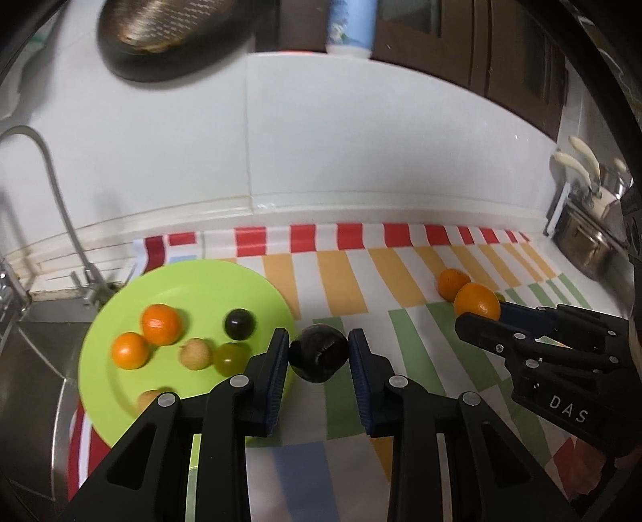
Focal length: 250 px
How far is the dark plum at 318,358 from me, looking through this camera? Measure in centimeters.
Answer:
Somewhere near 10.9 centimeters.
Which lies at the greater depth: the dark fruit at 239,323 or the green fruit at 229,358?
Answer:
The dark fruit is further away.
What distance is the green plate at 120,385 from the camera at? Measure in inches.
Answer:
Close to 5.8 inches.
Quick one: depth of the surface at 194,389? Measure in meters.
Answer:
It's about 0.164 meters away.
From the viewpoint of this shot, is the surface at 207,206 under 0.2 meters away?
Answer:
nope
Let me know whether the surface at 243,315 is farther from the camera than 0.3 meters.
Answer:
nope
